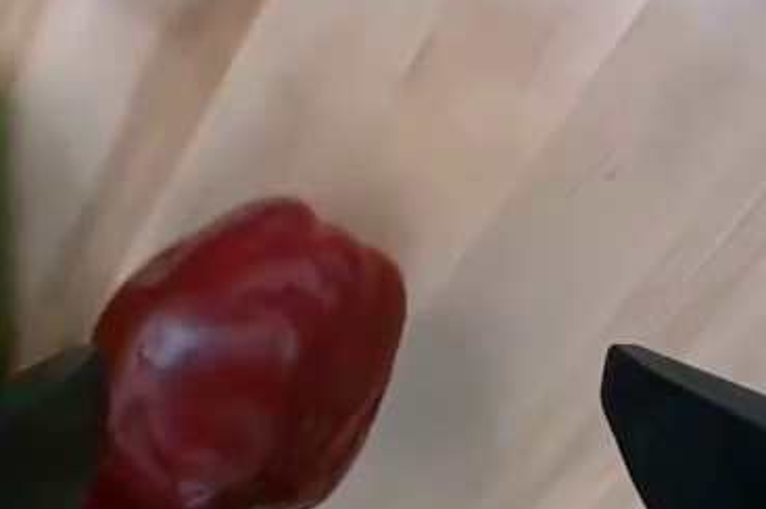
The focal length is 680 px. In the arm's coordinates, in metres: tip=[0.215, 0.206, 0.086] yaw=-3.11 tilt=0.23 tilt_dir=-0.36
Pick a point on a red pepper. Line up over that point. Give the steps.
Red pepper: at (249, 328)
Spot straight below the gripper: (394, 284)
Error right in the image ≈ -0.027 m
Error up in the image ≈ -0.002 m
Image right, in the arm's axes = (cos(yaw), sin(yaw)) = (cos(-3.11), sin(-3.11)) = (-1.000, -0.032)
Image up, in the arm's axes = (-sin(yaw), cos(yaw)) = (0.032, -1.000)
Move = error right × image right + error up × image up = -0.027 × (-1.000, -0.032) + (-0.002) × (0.032, -1.000) = (0.027, 0.003) m
Goal = tip + move = (0.215, 0.206) + (0.027, 0.003) = (0.242, 0.209) m
Length of the move = √(0.027² + 0.003²) = 0.027 m
Lined up before the move (within 0.02 m)? 0.027 ≥ 0.02, so no
